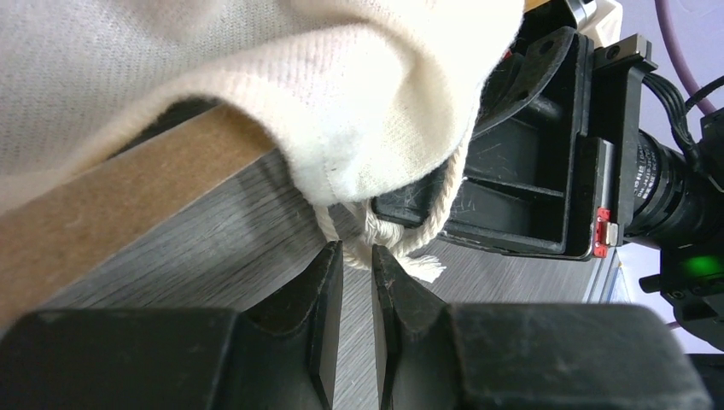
Q: What distance separates pixel 470,76 from the camera? (Unit: centimetres)
A: About 8.2 centimeters.
Q: Need depth of pixel 461,216 from the camera. (Unit: centimetres)
A: About 13.9 centimeters.
Q: how about pixel 547,50, is it farther than 12 centimeters from the camera
Reply YES or NO.
A: YES.
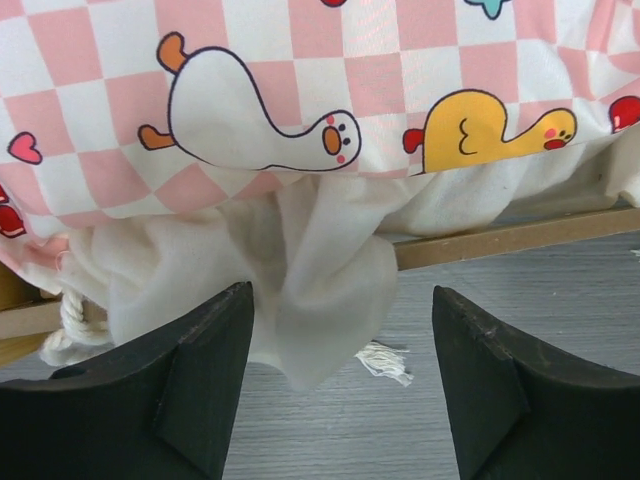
Q: What distance separates pixel 40,143 from the camera? (Unit: centimetres)
A: About 12.1 centimeters.
Q: Need depth of pixel 374,453 from the camera. (Unit: centimetres)
A: About 26.5 centimeters.
Q: how about pixel 318,271, is it farther than 20 centimeters from the camera
Reply YES or NO.
A: NO.
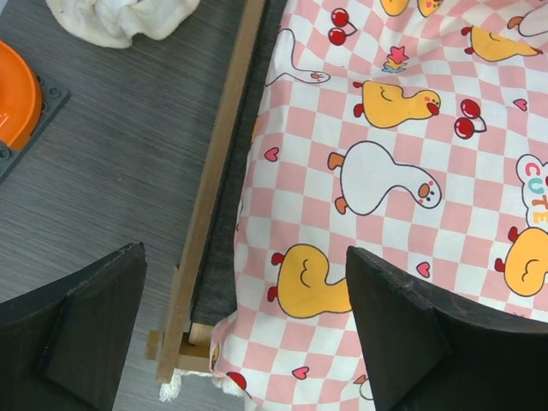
Q: What distance separates pixel 459,182 from the camera? (Unit: centimetres)
A: About 21.1 centimeters.
Q: Need depth of pixel 251,186 from the camera. (Unit: centimetres)
A: About 20.2 centimeters.
Q: how about pixel 507,211, is it farther than 10 centimeters from the camera
Reply YES or NO.
A: YES.
